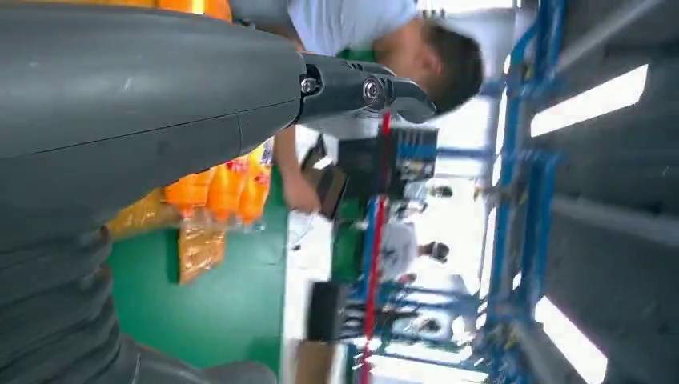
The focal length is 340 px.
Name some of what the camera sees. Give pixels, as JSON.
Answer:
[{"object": "bottle necks", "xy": [219, 188]}]

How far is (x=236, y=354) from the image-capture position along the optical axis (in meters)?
0.712

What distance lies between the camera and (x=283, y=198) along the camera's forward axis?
35.82 inches
